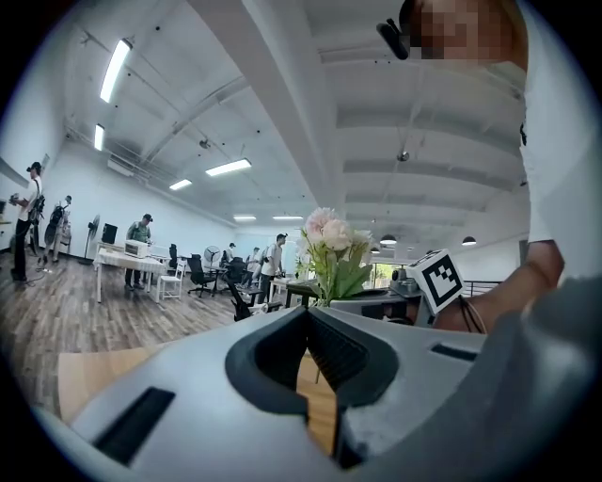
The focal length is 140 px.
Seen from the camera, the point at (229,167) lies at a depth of 7.8 ft.
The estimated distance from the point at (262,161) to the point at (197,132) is 5.7 ft.
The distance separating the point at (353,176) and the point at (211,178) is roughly 15.0 ft.
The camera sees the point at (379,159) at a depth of 9.2 ft.
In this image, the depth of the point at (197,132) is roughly 7.4 ft.
